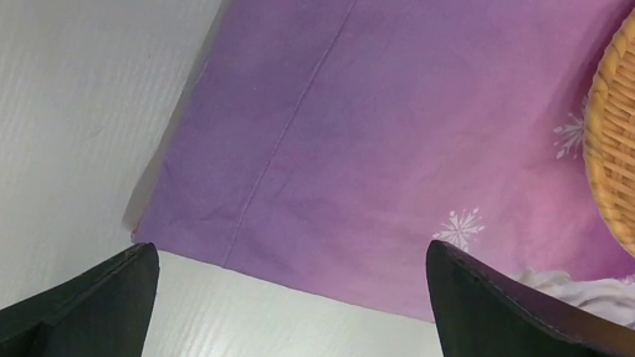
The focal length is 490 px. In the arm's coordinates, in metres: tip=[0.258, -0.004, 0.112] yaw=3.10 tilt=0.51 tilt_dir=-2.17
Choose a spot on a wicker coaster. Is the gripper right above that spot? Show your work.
Wicker coaster: pixel (633, 111)
Going straight down, the gripper lands at: (234, 150)
Error right in the picture ≈ 0.234 m
Error up in the picture ≈ 0.002 m
Picture right, in the arm's axes = (cos(yaw), sin(yaw)) = (cos(3.10), sin(3.10)) = (-0.999, 0.042)
Picture up, in the arm's axes = (-sin(yaw), cos(yaw)) = (-0.042, -0.999)
Move = error right × picture right + error up × picture up = 0.234 × (-0.999, 0.042) + 0.002 × (-0.042, -0.999) = (-0.234, 0.008) m
New position = tip + move = (0.258, -0.004) + (-0.234, 0.008) = (0.024, 0.004) m
Length of the move = √((-0.234)² + 0.008²) = 0.234 m
Lined up (within 0.02 m)? 0.234 ≥ 0.02, so no
